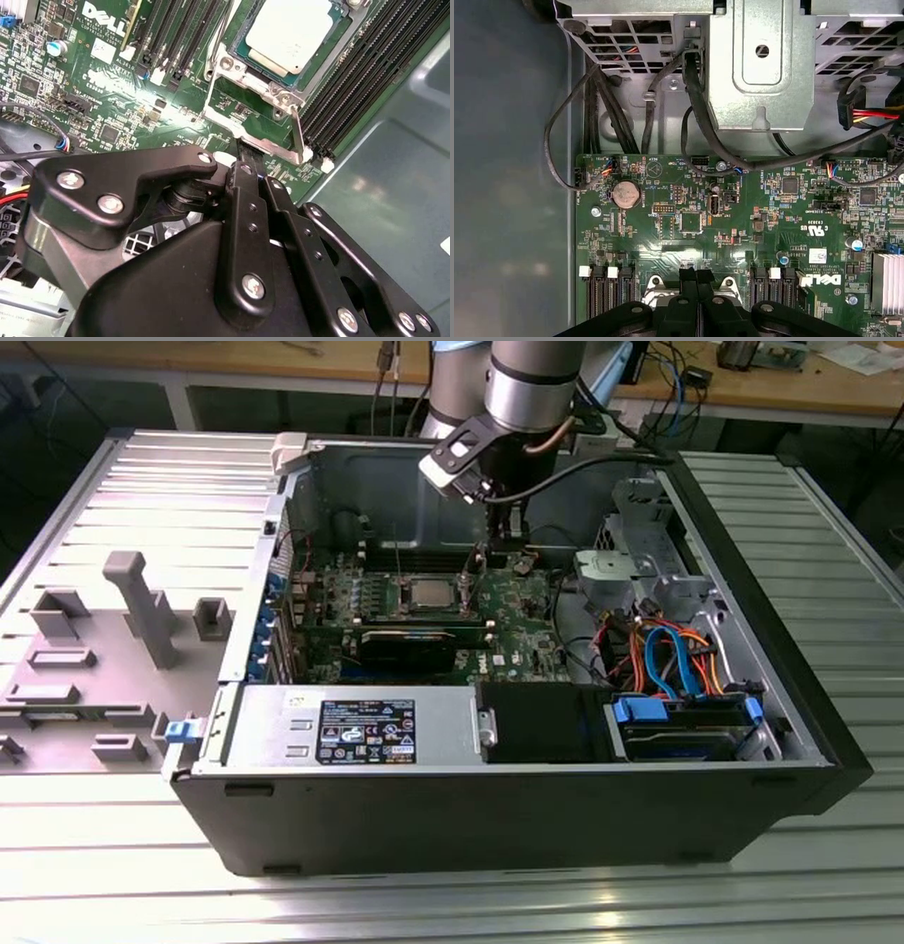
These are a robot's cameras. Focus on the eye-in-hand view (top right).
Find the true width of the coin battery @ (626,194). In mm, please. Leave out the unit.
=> 21
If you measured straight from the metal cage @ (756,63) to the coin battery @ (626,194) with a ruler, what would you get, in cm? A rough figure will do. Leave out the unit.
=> 13
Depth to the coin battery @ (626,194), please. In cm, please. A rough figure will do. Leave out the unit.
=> 21
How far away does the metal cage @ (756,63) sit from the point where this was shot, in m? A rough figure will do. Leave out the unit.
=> 0.13
